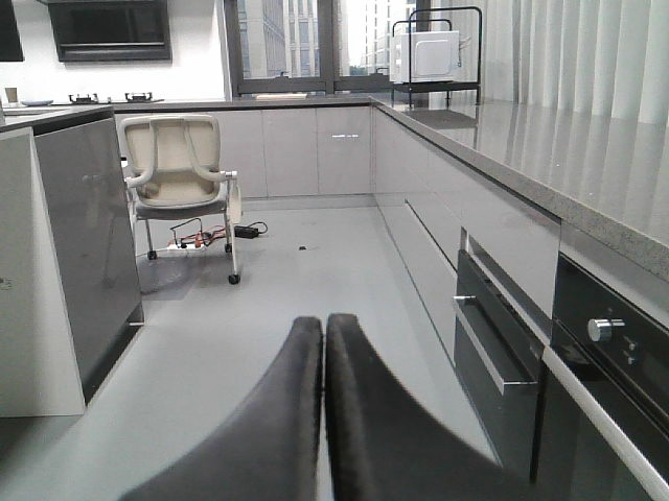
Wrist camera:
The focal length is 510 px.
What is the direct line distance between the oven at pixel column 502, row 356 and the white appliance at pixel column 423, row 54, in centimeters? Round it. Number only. 184
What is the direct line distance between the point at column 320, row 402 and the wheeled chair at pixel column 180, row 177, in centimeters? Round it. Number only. 247
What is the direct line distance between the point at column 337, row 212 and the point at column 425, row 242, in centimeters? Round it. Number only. 181
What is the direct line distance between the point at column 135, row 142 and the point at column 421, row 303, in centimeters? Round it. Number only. 148
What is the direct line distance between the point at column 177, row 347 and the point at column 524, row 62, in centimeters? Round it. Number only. 206
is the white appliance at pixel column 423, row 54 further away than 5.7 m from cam No
